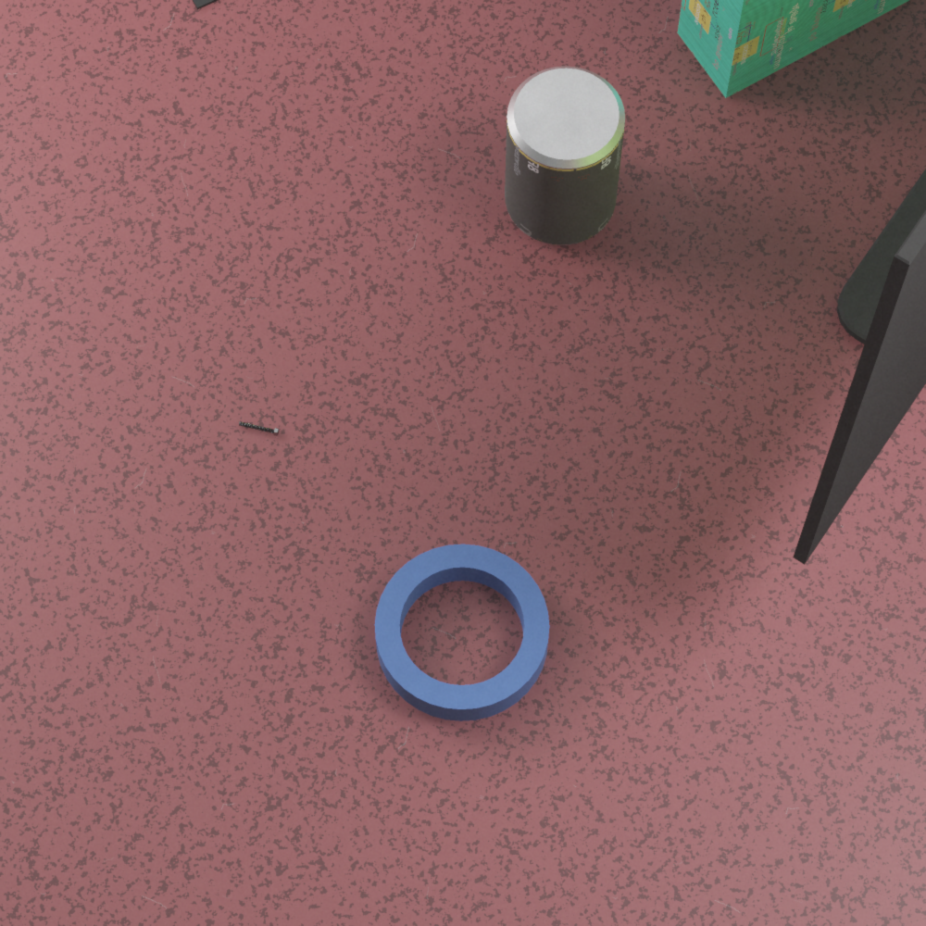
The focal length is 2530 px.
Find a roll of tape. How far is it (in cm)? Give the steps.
Position in the image: (456, 569)
Opposite edges: (462, 544), (462, 720)
Span in the image = 720 − 544 = 176 px
Physical span ≈ 10.9 cm
Depth = focal length × physical span ÷ span in the image = 2530 × 10.9 ÷ 176 = 156.7 cm
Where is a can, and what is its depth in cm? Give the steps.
Position in the image: (563, 155)
Opposite edges: (505, 153), (620, 157)
Span in the image = √((620 − 505)² + (157 − 153)²) = 115 px
Physical span ≈ 7.3 cm
Depth = focal length × physical span ÷ span in the image = 2530 × 7.3 ÷ 115 = 160.6 cm
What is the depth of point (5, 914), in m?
1.499
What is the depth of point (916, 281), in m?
1.175
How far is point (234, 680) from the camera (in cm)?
155.5
